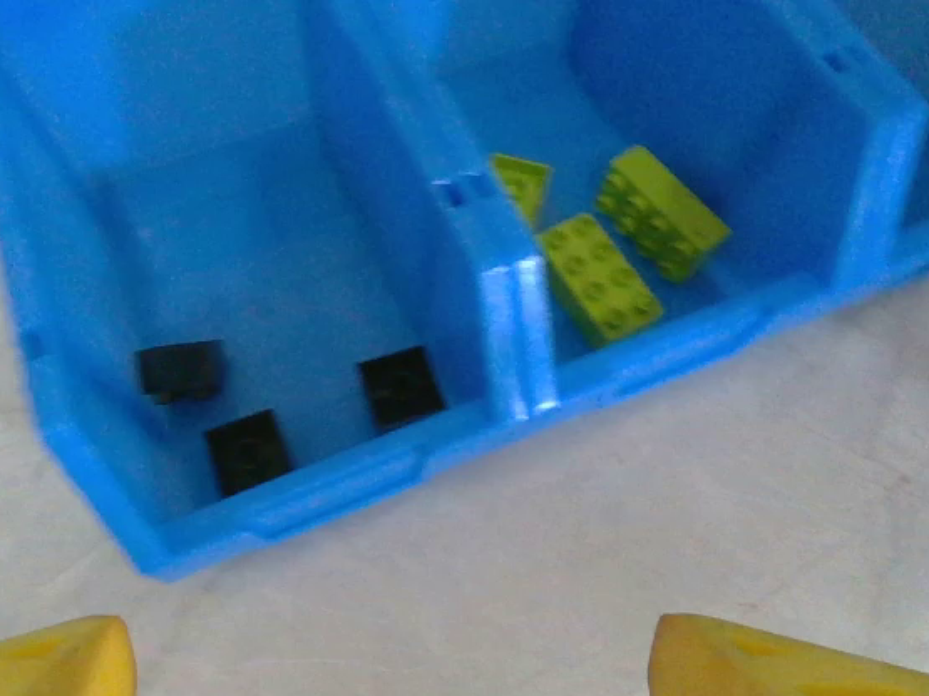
Prompt: If the black one-stud square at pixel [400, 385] tows the tiny black squarish plastic brick at pixel [178, 372] behind it, which way is the pair heading in the image, right or left?
a. left b. right
Response: b

Prompt: Starting at the black one-stud square in the picture, which horizontal direction leads toward the tiny black squarish plastic brick at pixel [178, 372], left or right?
a. left b. right
Response: a

